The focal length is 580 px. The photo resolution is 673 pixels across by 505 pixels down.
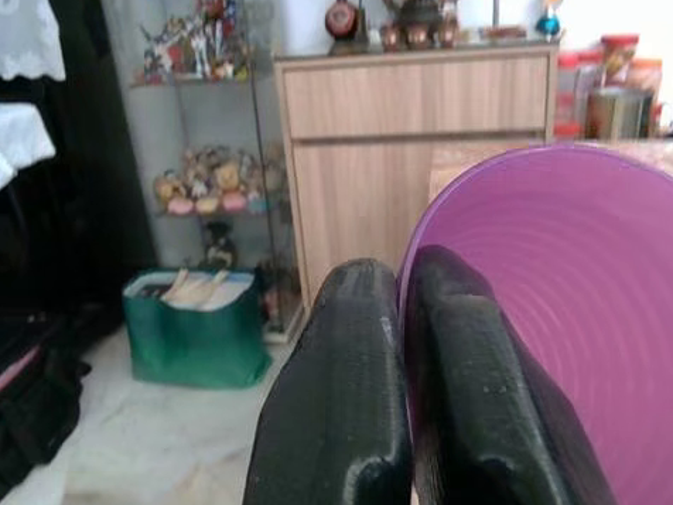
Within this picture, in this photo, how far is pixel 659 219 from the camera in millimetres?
113

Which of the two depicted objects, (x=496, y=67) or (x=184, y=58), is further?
(x=184, y=58)

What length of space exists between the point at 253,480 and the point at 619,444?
0.09 metres

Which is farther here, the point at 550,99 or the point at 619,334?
the point at 550,99

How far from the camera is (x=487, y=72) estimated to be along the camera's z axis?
108.6cm

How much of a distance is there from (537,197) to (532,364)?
0.06 meters

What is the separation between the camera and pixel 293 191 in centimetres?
127.1

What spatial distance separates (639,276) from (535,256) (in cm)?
2.3

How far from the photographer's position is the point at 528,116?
1.10 m

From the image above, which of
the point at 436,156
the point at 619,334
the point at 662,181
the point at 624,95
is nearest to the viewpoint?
the point at 662,181

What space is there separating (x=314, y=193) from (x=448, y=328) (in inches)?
47.32

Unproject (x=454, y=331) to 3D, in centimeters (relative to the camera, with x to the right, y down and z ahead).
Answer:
(1.4, 1.0, 6.9)

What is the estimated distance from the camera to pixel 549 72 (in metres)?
1.07

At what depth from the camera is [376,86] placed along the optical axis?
1.14 metres

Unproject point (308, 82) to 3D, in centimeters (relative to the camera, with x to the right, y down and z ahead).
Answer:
(-5.7, -34.5, 115.9)

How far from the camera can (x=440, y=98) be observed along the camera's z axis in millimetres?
1122

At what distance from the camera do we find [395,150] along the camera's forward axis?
1184 millimetres

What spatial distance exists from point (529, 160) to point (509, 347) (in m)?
0.05

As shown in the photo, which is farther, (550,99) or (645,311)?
(550,99)

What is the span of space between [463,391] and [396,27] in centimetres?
119.6

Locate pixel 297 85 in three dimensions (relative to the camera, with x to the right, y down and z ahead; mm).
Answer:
(-81, -342, 1166)

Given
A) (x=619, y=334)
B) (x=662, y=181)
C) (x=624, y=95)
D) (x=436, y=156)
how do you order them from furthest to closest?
1. (x=624, y=95)
2. (x=436, y=156)
3. (x=619, y=334)
4. (x=662, y=181)

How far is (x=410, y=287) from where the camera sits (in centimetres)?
8.7
